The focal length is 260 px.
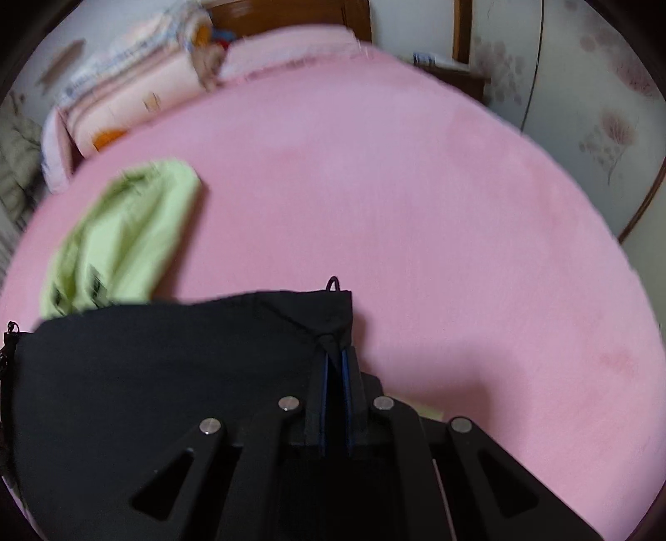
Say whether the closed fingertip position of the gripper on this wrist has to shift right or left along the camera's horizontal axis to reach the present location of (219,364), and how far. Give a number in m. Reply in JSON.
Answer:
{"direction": "left", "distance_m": 0.066}

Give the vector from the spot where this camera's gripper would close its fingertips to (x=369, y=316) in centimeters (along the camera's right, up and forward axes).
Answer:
(2.3, 1.6, 4.1)

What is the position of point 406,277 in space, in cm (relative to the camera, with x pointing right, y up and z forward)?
(5.3, 0.6, 18.4)

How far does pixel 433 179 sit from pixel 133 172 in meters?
0.410

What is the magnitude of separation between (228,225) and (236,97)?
0.585 m

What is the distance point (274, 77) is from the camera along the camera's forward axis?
2.062ft

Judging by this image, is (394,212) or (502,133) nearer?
(394,212)

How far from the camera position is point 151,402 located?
11.5 cm

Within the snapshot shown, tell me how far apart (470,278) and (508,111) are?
136.5 centimetres

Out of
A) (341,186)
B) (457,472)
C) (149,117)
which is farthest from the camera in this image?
(149,117)

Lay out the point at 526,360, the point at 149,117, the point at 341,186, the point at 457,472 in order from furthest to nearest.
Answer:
the point at 149,117
the point at 341,186
the point at 526,360
the point at 457,472

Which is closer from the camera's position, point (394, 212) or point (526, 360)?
point (526, 360)

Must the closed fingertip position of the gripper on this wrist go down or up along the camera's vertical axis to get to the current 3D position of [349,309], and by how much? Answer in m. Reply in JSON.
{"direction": "up", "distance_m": 0.023}

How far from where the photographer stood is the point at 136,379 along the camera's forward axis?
0.406 ft

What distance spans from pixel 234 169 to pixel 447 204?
0.263m

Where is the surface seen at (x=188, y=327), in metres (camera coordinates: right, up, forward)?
(-0.093, -0.026, 0.143)

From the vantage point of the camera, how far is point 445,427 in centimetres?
6.5

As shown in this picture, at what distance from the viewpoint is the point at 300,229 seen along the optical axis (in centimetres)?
21.9

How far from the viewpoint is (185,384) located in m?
0.122

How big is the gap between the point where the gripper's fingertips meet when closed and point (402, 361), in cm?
4.9

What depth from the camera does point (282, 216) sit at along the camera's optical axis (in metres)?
0.230

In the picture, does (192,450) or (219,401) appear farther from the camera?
(219,401)

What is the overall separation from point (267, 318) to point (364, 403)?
0.087m

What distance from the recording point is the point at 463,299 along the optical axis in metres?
0.170

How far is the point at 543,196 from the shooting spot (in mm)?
227

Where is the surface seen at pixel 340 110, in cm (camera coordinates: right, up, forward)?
(1.0, 30.6, 36.9)

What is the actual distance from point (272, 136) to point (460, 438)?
0.413 meters
